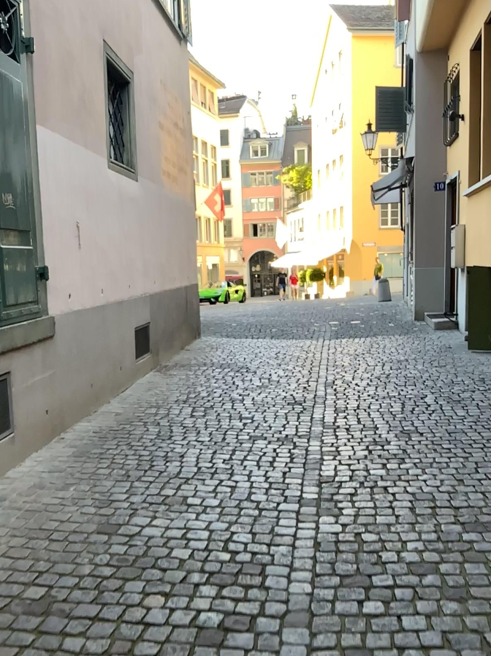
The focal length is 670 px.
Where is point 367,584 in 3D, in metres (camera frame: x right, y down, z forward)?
(0.48, 1.00, 2.58)

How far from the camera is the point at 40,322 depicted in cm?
445

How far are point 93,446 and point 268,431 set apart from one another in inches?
49.4

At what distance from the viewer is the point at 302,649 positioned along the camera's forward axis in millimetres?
2174

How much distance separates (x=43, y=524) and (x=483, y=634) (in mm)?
2050

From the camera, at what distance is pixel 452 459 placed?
404cm

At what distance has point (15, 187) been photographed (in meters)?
4.15

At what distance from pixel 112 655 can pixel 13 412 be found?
7.11ft

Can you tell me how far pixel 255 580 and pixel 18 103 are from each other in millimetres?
3293

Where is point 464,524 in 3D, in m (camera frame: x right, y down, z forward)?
(1.02, 0.92, 3.07)

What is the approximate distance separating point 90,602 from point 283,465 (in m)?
1.83

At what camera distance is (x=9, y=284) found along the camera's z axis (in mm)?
4003

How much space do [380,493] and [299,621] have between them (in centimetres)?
134

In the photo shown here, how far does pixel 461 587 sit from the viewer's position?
2502mm

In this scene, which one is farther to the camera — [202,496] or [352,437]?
[352,437]

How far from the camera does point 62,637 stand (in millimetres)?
2274

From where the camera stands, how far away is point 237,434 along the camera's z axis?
484 cm

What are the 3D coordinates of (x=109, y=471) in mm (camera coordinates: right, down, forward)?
(-822, 868, 4030)

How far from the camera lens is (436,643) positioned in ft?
7.05
